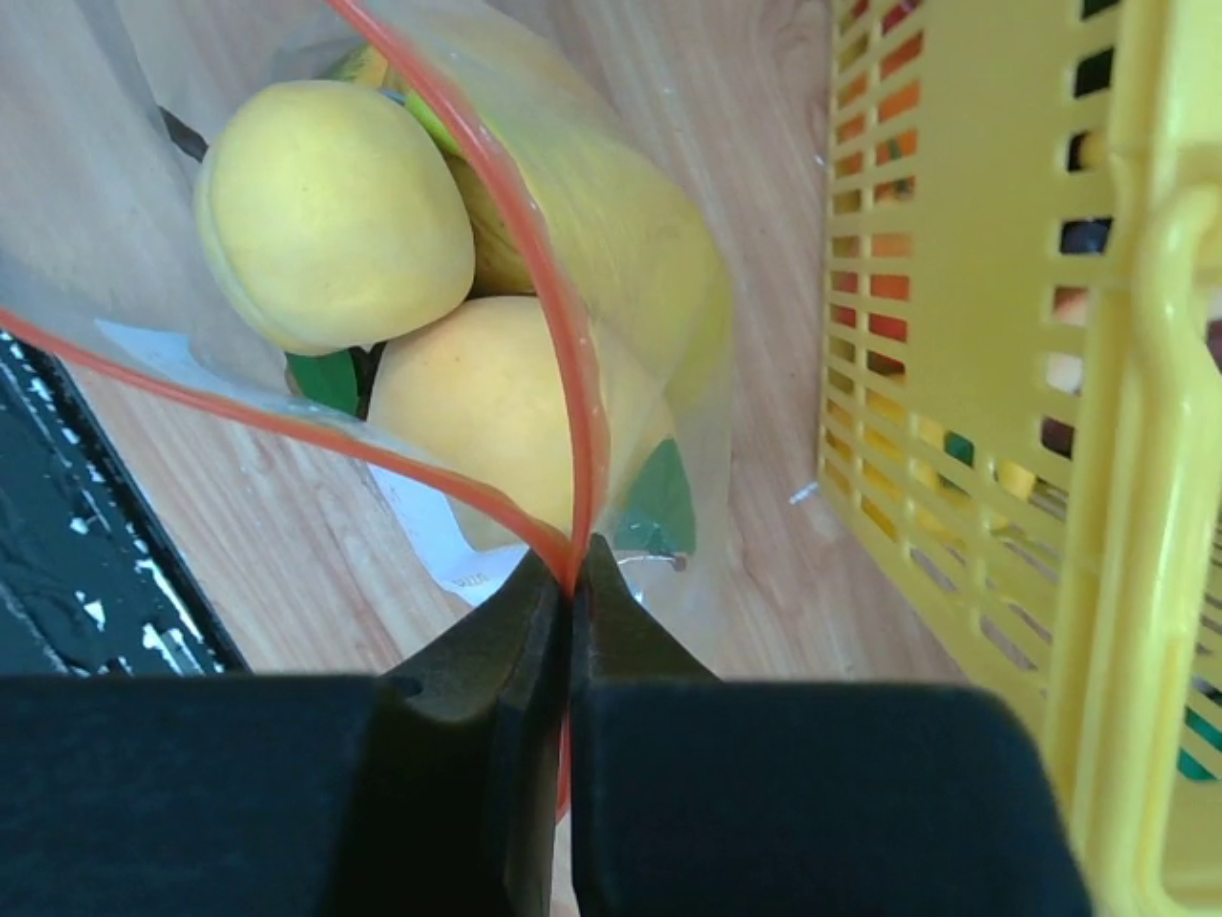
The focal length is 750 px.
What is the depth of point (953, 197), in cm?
21.9
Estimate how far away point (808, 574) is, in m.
0.392
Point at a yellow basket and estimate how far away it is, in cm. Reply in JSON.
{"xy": [1003, 125], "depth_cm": 19.1}
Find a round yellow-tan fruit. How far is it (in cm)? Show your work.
Pixel: (333, 224)
Endpoints: (286, 85), (372, 342)
Apparent size = √((372 − 286)² + (342 − 85)²) = 271 px
Real size ≈ 5.6 cm
Depth = focal length × real size ÷ apparent size = 750 × 5.6 ÷ 271 = 15.5 cm
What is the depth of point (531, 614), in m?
0.099
